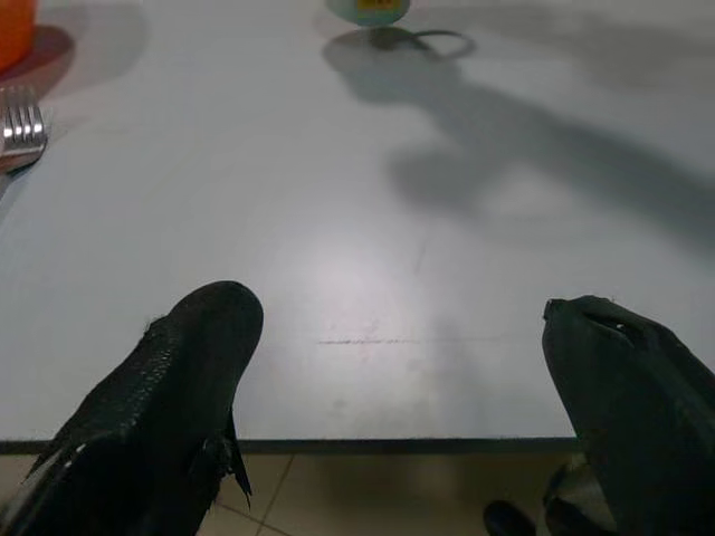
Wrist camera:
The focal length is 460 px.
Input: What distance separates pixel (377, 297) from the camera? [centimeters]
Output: around 19.9 cm
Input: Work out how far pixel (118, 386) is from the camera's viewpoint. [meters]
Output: around 0.063 m
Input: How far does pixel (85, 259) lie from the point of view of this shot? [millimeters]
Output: around 218 mm
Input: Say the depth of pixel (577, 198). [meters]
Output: around 0.229 m
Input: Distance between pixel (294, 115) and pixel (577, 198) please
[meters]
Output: around 0.168 m
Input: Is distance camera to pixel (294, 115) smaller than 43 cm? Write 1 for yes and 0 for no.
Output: 1
